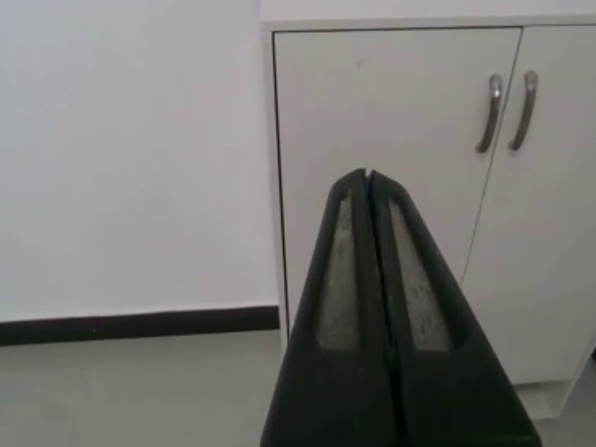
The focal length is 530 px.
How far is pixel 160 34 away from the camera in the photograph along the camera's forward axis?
0.752m

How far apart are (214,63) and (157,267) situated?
429 mm

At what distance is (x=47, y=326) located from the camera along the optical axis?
109.9cm

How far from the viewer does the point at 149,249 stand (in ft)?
3.278

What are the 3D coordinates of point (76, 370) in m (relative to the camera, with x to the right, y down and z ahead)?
(-0.442, 0.293, 1.086)

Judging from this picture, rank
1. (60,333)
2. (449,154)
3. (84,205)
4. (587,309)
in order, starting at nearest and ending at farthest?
1. (449,154)
2. (587,309)
3. (84,205)
4. (60,333)

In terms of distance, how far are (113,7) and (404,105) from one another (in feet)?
1.460

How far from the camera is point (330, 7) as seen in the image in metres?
0.489

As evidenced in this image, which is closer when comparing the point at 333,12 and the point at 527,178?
the point at 333,12

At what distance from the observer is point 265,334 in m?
1.133

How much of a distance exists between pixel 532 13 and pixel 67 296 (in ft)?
3.113

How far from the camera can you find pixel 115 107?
81.7 cm

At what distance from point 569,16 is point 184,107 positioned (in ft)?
1.796

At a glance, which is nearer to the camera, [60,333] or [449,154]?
[449,154]

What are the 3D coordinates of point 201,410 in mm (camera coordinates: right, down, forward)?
(-183, 354, 1021)

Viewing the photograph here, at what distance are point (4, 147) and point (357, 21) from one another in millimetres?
644

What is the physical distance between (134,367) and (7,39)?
2.125 feet

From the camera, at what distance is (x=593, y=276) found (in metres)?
0.729

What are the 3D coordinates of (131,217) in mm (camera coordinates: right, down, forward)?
(-293, -12, 950)

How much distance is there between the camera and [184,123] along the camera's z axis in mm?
840

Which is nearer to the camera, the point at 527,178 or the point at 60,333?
the point at 527,178

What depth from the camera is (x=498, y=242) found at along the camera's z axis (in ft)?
2.203

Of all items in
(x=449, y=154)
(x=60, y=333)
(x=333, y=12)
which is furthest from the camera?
(x=60, y=333)
